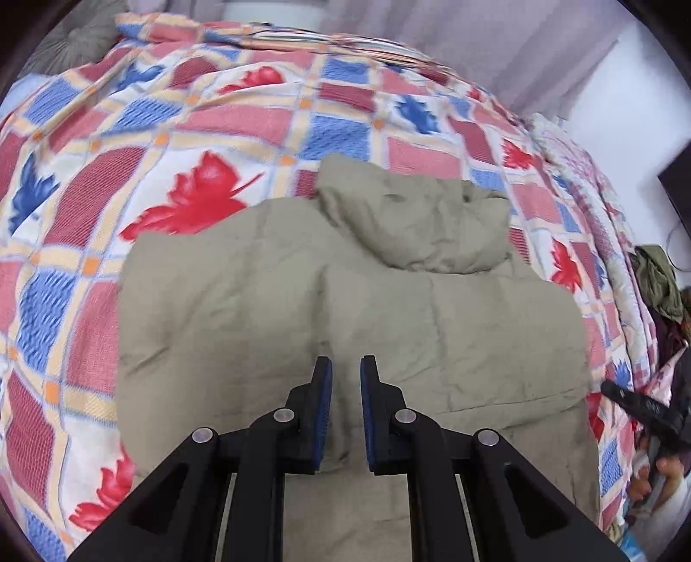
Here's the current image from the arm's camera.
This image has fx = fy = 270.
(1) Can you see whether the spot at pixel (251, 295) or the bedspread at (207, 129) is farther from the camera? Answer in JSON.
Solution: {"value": "bedspread at (207, 129)"}
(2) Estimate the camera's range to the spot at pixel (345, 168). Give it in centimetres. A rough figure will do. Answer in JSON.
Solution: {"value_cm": 25}
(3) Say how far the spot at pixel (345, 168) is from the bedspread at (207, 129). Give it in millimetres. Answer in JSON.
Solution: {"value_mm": 190}
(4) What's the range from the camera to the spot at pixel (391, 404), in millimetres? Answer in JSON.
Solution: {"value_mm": 84}
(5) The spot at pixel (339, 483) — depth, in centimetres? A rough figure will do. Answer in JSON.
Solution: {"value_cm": 15}
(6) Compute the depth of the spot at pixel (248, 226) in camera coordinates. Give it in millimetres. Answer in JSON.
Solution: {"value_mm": 209}
